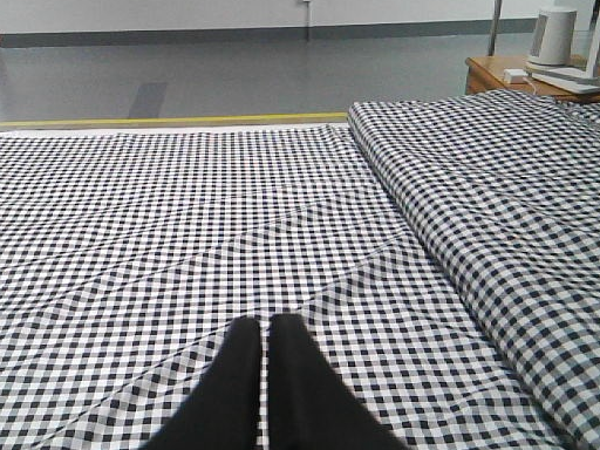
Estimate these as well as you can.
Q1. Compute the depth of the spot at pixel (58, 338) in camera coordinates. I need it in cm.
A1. 78.5 centimeters

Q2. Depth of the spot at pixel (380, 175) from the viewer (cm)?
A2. 119.4 centimeters

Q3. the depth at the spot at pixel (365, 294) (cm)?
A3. 87.8 centimeters

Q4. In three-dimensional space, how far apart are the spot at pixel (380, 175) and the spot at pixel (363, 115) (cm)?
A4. 25.9 centimeters

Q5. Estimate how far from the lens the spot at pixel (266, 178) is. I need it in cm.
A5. 123.3 centimeters

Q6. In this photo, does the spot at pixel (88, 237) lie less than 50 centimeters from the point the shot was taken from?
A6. Nope

